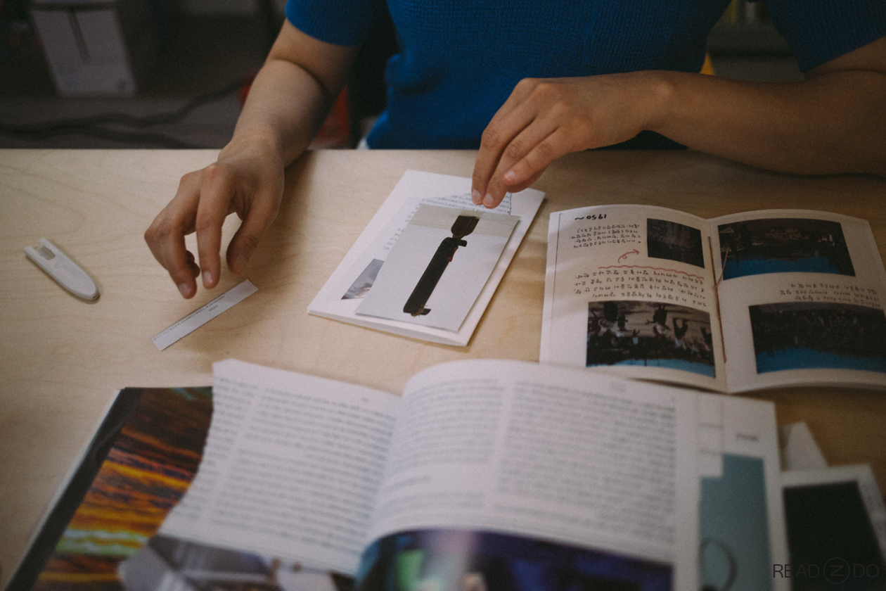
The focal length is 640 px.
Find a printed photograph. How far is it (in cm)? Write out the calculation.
Position in the image: (439, 267)
Edges: (377, 316), (503, 214)
Size in the image = sqrt((503 - 377)^2 + (316 - 214)^2) = 162 px
Physical size: about 13.2 cm
Depth = focal length * physical size / size in the image = 640 * 13.2 / 162 = 52.1 cm
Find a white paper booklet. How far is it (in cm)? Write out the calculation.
Position in the image: (428, 260)
Edges: (318, 315), (539, 191)
Size in the image = sqrt((539 - 318)^2 + (315 - 191)^2) = 253 px
Physical size: about 20.9 cm
Depth = focal length * physical size / size in the image = 640 * 20.9 / 253 = 52.9 cm
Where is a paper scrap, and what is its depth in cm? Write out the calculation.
Position in the image: (204, 314)
Edges: (154, 344), (252, 284)
Size in the image = sqrt((252 - 154)^2 + (344 - 284)^2) = 115 px
Physical size: about 9.0 cm
Depth = focal length * physical size / size in the image = 640 * 9.0 / 115 = 50.1 cm
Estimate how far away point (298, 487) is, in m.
0.398
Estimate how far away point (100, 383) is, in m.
0.461
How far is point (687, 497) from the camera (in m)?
0.377
